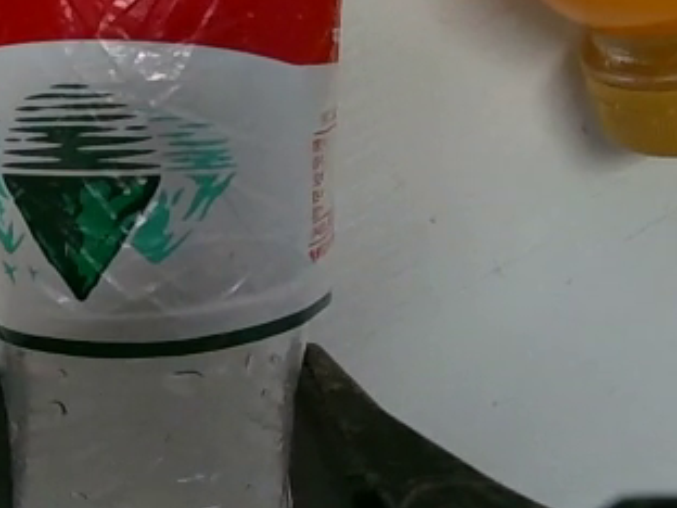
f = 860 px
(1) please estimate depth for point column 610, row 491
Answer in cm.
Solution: 23.5 centimetres
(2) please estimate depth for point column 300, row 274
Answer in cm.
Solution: 12.2 centimetres
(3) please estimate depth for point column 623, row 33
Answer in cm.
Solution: 16.6 centimetres
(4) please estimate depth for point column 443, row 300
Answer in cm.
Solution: 20.6 centimetres
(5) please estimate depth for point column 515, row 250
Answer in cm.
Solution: 20.9 centimetres
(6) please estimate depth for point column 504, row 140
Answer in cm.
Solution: 20.1 centimetres
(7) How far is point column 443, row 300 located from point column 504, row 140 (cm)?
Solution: 3.9 centimetres
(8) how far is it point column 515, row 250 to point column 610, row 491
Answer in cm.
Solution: 7.4 centimetres
